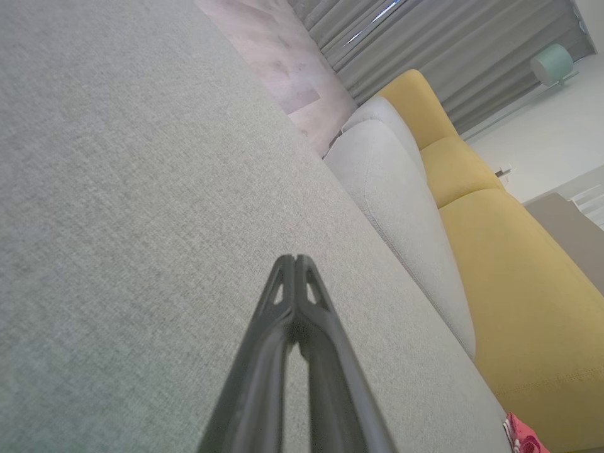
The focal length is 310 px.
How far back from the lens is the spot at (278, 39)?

approx. 2.12 m

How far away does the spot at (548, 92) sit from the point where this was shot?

approx. 2.81 m

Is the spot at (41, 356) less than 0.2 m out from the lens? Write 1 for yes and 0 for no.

1

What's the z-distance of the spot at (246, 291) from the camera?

approx. 0.18 m

